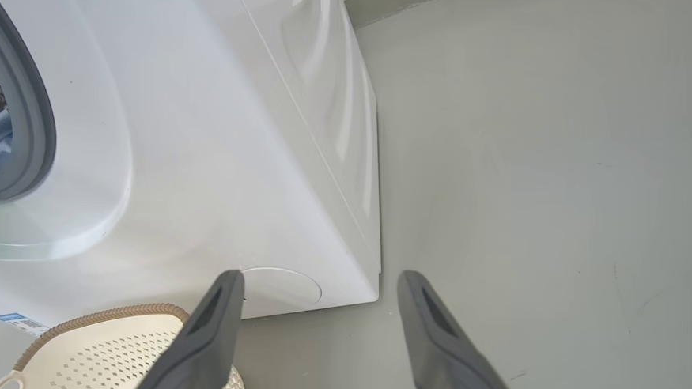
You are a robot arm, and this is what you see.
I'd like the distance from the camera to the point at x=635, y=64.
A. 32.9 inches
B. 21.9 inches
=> B
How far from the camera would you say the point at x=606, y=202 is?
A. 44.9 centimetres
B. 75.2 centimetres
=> A
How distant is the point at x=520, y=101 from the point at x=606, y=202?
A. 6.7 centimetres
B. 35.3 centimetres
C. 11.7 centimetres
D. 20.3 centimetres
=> D
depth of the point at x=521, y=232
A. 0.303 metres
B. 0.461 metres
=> B
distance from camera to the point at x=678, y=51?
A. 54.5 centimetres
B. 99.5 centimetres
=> A
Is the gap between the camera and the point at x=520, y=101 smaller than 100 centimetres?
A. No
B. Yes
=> B
